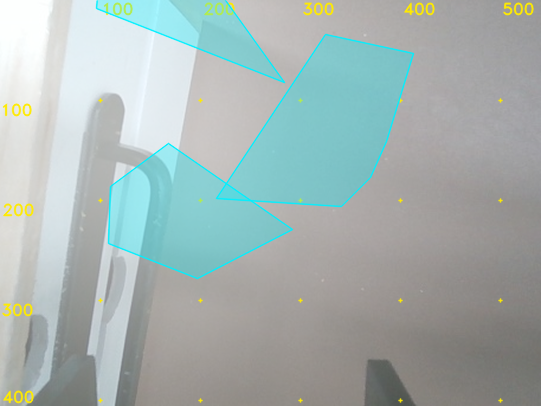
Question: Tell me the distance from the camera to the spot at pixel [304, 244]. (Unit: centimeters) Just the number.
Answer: 36.0

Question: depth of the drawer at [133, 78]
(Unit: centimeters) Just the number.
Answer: 22.1

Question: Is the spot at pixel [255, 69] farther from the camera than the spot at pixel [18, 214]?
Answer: Yes

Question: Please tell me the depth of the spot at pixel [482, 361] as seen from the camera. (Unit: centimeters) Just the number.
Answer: 36.6

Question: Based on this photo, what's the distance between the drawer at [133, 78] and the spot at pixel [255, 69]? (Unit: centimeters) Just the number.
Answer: 14.0

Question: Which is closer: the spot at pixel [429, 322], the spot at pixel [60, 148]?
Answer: spot at pixel [60, 148]

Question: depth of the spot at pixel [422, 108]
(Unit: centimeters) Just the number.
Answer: 34.2

